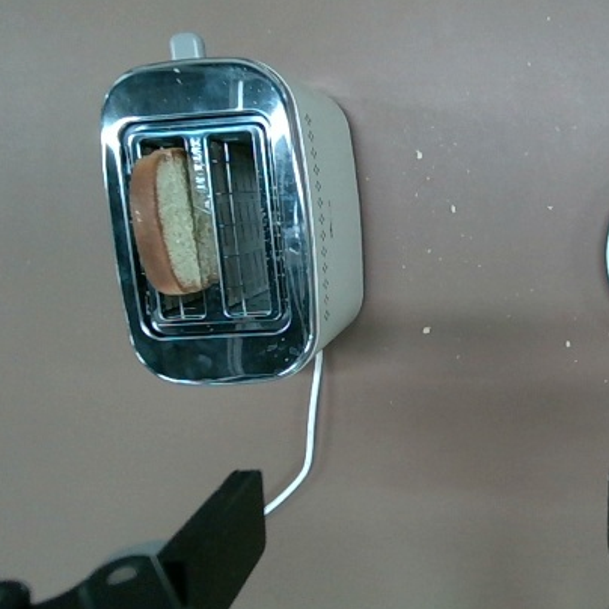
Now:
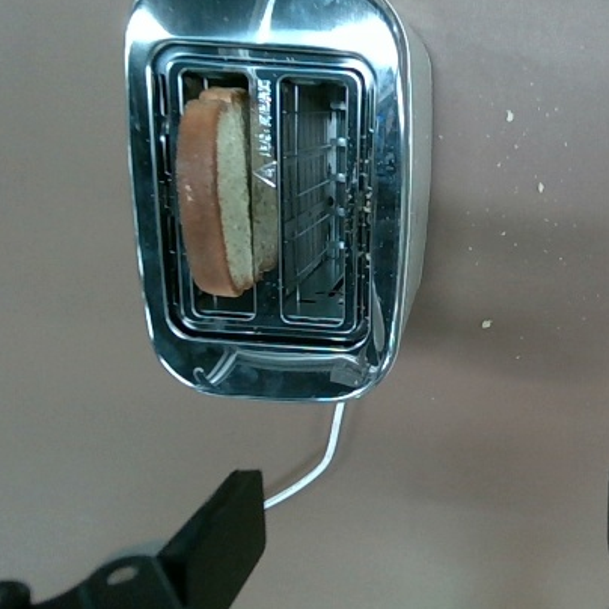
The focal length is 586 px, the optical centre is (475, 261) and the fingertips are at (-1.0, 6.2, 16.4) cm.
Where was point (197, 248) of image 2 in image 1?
[147, 256]
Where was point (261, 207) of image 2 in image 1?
[205, 232]
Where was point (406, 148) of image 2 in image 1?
[300, 173]
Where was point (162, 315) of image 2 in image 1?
[137, 322]
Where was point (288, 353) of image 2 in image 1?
[232, 340]
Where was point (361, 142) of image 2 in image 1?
[268, 174]
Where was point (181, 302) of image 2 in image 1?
[151, 310]
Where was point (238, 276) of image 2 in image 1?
[184, 278]
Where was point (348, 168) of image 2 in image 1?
[261, 193]
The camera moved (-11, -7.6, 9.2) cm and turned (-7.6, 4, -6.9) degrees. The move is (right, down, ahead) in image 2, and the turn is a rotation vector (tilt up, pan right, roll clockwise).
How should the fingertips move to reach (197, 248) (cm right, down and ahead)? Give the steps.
In image 1: (147, 256)
Lens distortion: small
With the camera's turn undone = (147, 256) rotated by (7.6, -4, 6.9) degrees = (94, 131)
Parallax in y = 131 - 248 = -117 px
Pixels from centre = 131 - 261 = -130 px
Depth = (focal length * move down - pixels from centre * move ahead) / parallax = (586 * (-7.6) - (-130) * 9.2) / (-117) = (-4453.6 - (-1196)) / (-117) = -3257.6 / (-117) = 27.8 cm
Right of the camera = (x - centre x) * depth / focal length = (197 - 475) * 27.8 / 586 = -13.2 cm
Down from the camera = (y - centre y) * depth / focal length = (248 - 261) * 27.8 / 586 = -0.6 cm
From the fingertips = (right, down, depth) - fingertips = (-13.2, -0.6, 27.8) - (-1.0, 6.2, 16.4) = (-12.2, -6.8, 11.4) cm
Would the fingertips close on that exact spot? no
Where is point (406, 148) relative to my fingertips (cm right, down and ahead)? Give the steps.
In image 1: (300, 173)
Lens distortion: small
With the camera's turn undone = (300, 173) rotated by (7.6, -4, 6.9) degrees = (265, 64)
Parallax in x = 265 - 406 = -141 px
Pixels from centre = 265 - 475 = -210 px
Depth = (focal length * move right - pixels from centre * move ahead) / parallax = (586 * (-11) - (-210) * 9.2) / (-141) = (-6446 - (-1932)) / (-141) = -4514 / (-141) = 32.0 cm
Right of the camera = (x - centre x) * depth / focal length = (406 - 475) * 32.0 / 586 = -3.8 cm
Down from the camera = (y - centre y) * depth / focal length = (148 - 261) * 32.0 / 586 = -6.2 cm
From the fingertips = (right, down, depth) - fingertips = (-3.8, -6.2, 32.0) - (-1.0, 6.2, 16.4) = (-2.8, -12.4, 15.6) cm
Would the fingertips close on that exact spot? no
